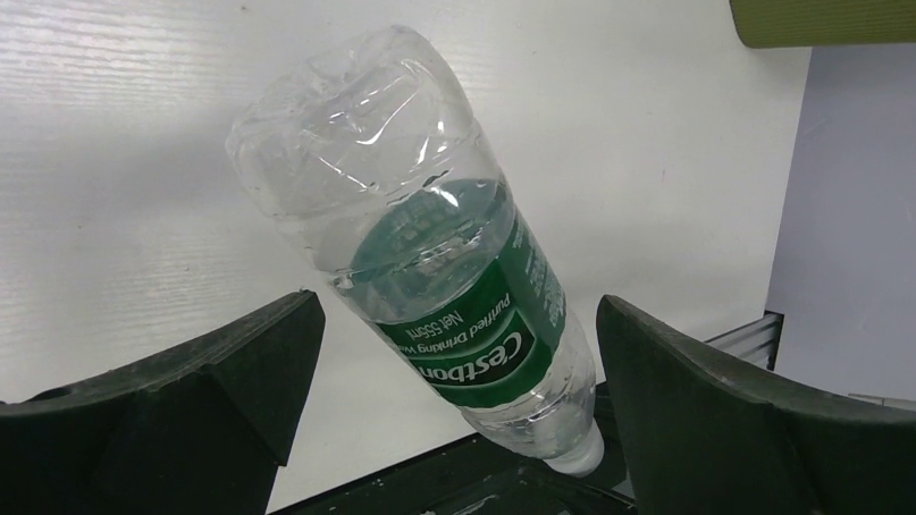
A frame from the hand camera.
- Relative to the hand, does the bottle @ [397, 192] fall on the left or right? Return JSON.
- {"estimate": "left"}
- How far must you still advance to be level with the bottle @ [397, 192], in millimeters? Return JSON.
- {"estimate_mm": 11}
